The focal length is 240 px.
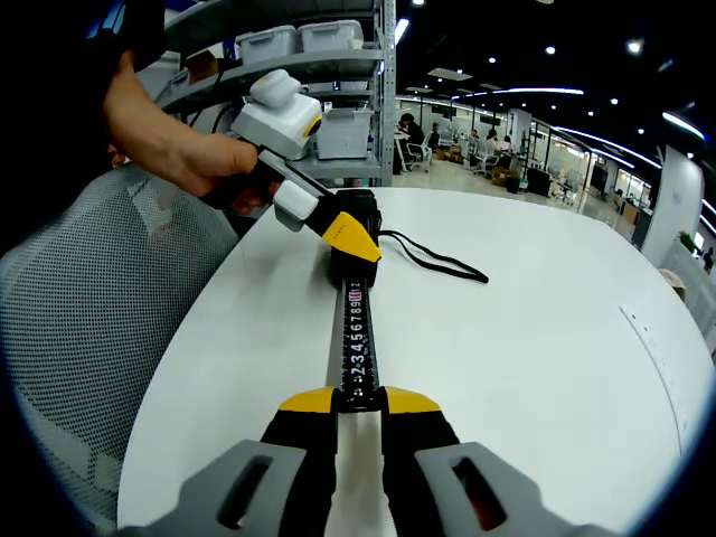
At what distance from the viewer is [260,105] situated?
16.1 centimetres

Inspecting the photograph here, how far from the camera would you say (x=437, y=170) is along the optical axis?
4211 mm

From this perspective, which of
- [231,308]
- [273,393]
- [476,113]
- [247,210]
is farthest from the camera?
[476,113]

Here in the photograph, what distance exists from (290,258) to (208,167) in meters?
0.152

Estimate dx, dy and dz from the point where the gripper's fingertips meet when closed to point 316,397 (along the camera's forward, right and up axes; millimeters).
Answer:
(-37, -23, 12)

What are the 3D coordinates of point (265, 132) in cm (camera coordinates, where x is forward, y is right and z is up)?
(17.2, -8.7, 13.1)

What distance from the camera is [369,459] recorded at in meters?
0.110

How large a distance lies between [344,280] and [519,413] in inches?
7.44

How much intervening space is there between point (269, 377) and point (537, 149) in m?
6.404

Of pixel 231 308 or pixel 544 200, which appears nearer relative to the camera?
pixel 231 308

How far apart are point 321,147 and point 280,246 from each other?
93.3 cm

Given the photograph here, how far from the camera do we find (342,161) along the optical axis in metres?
1.042

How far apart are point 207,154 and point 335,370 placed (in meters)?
0.215

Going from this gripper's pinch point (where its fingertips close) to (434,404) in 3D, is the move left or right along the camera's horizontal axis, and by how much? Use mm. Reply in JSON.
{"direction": "right", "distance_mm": 25}

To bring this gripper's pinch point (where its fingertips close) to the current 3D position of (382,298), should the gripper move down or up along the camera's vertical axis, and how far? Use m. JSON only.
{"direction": "up", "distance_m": 0.042}

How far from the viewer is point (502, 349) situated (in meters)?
0.171

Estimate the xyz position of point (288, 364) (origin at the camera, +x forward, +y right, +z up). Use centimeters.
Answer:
(16.6, -5.6, -6.6)

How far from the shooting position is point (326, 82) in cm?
108.8

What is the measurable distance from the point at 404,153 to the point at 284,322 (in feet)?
13.937

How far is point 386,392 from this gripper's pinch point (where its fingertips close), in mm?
33

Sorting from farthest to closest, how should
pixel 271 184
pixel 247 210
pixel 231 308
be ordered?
pixel 247 210 > pixel 231 308 > pixel 271 184

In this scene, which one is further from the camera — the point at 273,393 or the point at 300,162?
the point at 300,162

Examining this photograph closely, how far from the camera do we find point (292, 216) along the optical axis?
0.189 m

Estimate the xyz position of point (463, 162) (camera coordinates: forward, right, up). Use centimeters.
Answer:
(466.4, 235.1, 265.9)

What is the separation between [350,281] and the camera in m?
0.216

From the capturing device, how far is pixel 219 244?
0.304 metres

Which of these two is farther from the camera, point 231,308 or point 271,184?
point 231,308
